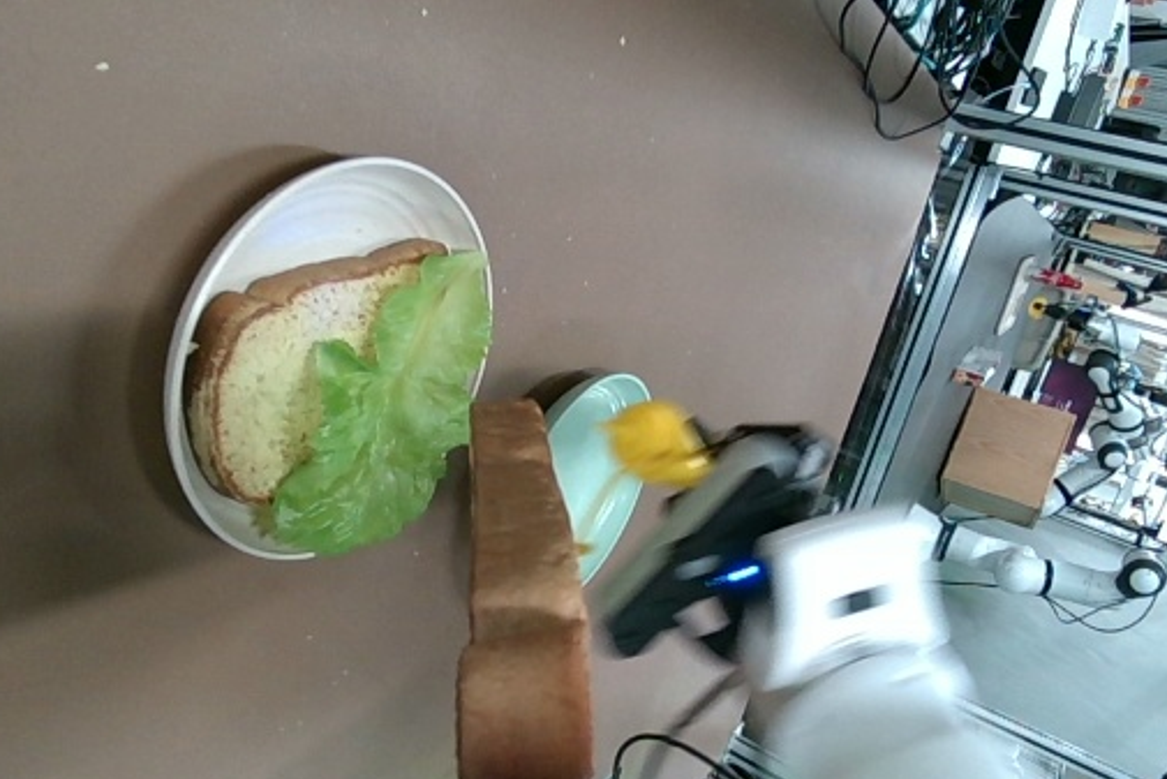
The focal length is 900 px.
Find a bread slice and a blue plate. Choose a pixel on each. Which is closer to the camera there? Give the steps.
Bread slice: pixel (525, 752), depth ≈ 12.0 cm
Blue plate: pixel (597, 493), depth ≈ 76.4 cm
Depths: 12.0 < 76.4
Closer: bread slice
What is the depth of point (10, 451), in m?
0.33
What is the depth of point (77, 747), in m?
0.41
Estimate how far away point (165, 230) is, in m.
0.35
